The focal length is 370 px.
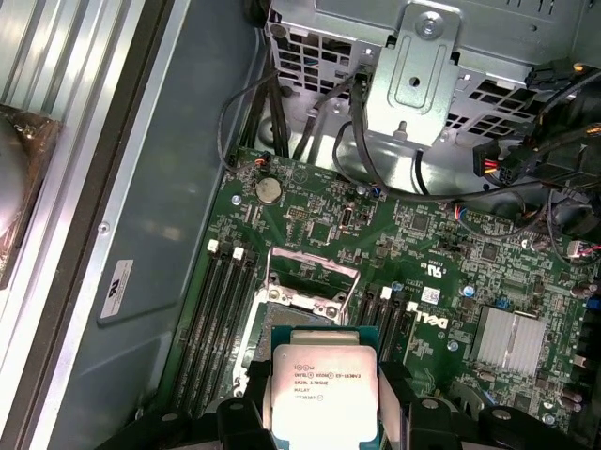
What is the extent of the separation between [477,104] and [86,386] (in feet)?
0.976

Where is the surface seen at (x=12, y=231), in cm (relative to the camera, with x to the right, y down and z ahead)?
(-25.2, 0.1, 32.2)

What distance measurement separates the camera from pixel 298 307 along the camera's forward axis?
0.290m

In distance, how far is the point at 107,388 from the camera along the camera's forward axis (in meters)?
0.217

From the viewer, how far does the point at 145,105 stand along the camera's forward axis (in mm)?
155

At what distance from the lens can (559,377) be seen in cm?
28.0

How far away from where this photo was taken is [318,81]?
0.958ft

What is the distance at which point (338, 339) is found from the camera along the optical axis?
0.501 feet

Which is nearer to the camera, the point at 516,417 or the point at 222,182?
the point at 516,417

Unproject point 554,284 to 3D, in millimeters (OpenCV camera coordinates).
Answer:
(198, 43, 286)

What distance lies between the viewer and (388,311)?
28.4 centimetres

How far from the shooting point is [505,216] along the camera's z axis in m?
0.305

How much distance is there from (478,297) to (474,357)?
45 mm

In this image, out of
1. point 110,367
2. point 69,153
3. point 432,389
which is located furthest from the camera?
point 69,153

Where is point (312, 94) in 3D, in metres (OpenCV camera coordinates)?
(0.010, -0.116, 0.316)

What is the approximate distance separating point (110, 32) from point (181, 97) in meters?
0.215

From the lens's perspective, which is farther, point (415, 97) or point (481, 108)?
point (481, 108)

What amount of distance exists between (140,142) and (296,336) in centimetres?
10.3

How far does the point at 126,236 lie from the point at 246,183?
0.437ft

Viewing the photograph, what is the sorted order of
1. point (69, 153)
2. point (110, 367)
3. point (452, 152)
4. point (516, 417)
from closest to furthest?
point (516, 417) → point (110, 367) → point (452, 152) → point (69, 153)

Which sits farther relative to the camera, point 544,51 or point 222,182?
point 222,182

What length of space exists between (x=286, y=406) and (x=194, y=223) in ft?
0.550

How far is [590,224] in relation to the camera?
285 mm
